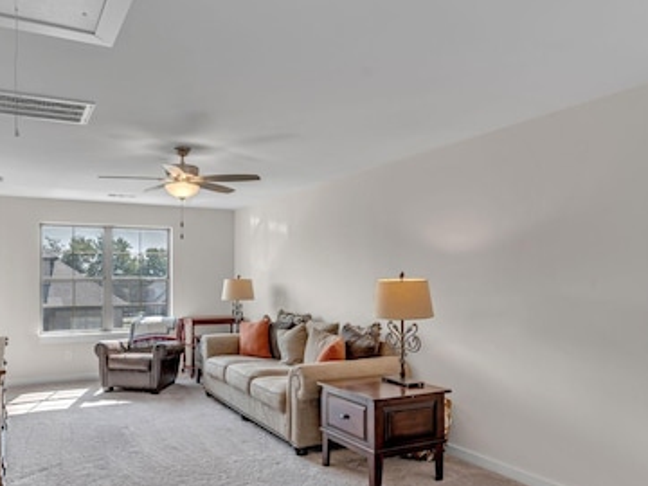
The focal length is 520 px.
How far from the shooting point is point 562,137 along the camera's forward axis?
11.8 feet

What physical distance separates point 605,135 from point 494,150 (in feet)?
2.46

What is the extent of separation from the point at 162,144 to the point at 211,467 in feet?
8.13

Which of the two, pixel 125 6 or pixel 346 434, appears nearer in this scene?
pixel 125 6

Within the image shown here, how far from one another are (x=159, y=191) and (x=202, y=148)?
1.90 metres

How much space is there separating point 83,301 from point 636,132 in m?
6.15

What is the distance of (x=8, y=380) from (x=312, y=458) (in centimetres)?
430

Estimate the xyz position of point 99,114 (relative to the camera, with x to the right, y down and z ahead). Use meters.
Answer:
(-1.45, -0.82, 3.27)

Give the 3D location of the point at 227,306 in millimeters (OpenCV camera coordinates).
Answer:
(-1467, 967, 7647)

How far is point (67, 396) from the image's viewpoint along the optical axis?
5462 millimetres

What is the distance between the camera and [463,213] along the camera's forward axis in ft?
13.7

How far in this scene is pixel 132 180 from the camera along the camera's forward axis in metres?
5.47

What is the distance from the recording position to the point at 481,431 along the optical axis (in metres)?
3.95

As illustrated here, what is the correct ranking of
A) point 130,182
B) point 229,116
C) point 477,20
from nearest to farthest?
1. point 477,20
2. point 229,116
3. point 130,182

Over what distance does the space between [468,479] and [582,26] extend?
9.10 ft

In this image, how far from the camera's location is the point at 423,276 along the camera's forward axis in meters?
4.49

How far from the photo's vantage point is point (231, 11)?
216cm

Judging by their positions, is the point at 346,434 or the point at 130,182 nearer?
the point at 346,434

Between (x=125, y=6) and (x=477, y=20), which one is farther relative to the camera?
(x=477, y=20)

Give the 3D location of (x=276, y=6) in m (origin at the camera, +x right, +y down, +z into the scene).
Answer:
(-0.21, -0.92, 2.15)

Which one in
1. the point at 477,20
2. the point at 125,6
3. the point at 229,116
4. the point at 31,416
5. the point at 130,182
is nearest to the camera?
the point at 125,6

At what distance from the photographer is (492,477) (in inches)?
146

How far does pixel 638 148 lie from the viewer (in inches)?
127
